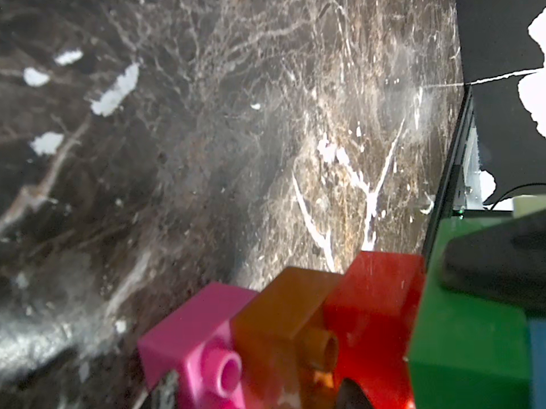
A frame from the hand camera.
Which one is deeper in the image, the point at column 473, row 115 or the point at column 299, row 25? The point at column 473, row 115.
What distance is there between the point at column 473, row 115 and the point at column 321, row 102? ~0.540 m.
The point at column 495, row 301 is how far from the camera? ~0.084 m.
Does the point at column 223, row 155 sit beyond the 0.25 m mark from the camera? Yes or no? No.
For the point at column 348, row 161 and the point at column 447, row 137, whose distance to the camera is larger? The point at column 447, row 137.
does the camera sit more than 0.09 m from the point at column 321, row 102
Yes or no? Yes.
